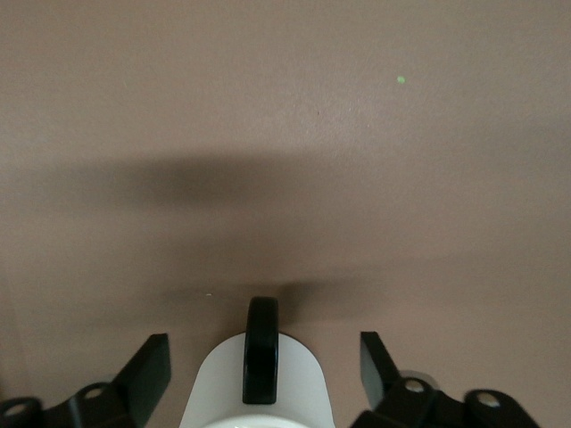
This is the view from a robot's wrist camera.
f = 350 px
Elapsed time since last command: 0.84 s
Prompt: Which one's further back, the point at (200, 58) or the point at (326, 362)? Tell me briefly.
Response: The point at (326, 362).

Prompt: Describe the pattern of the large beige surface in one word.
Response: Plain

Prompt: What's the length of the vector from the dark handle near (261, 348) to the point at (200, 58)? Answer in millimeters. Tell me briefly.
Response: Best guess: 160 millimeters.

Prompt: How far is the dark handle near (261, 348) from me, looking through this camera? Answer in millimeters. Tell me briefly.
Response: It's 165 millimeters away.

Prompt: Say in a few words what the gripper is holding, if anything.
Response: Nothing that can be seen

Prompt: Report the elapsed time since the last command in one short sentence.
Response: The elapsed time since the last command is 0.84 s.

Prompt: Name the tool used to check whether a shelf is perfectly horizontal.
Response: A spirit level

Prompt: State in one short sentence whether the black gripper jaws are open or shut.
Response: The gripper jaws are open.

